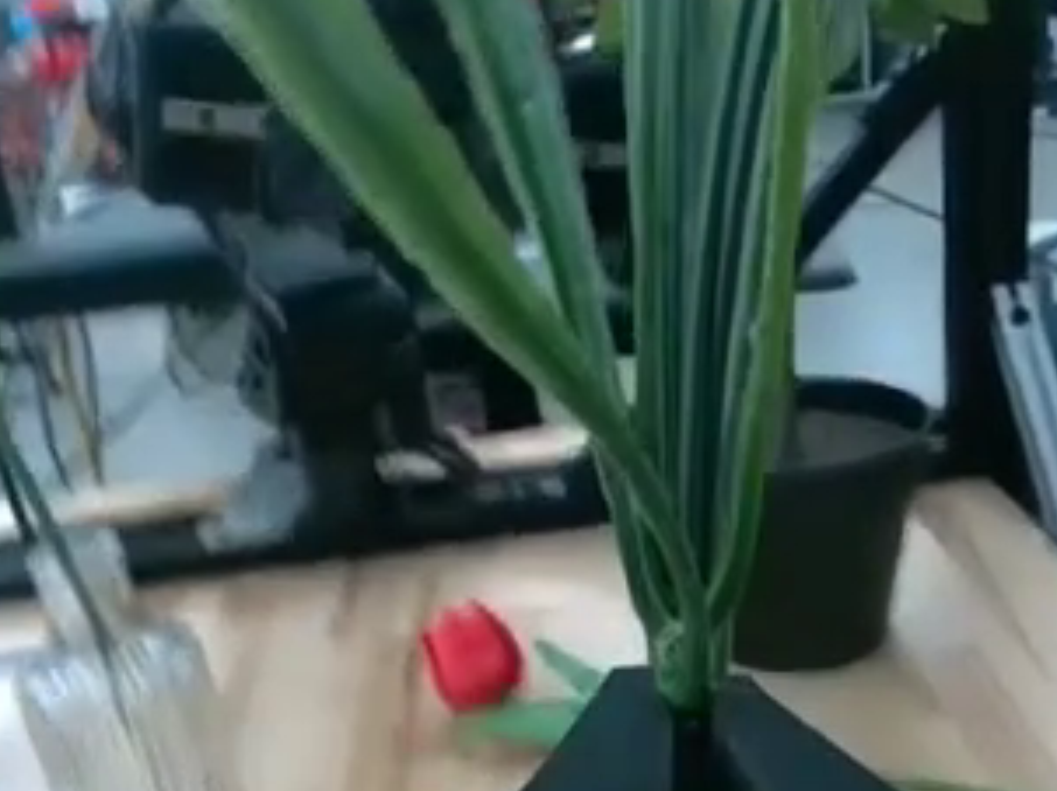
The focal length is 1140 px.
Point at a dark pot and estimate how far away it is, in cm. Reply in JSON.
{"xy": [855, 467], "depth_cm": 42.8}
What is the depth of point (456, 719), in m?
0.483
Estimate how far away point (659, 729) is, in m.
0.091
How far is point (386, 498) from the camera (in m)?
0.650
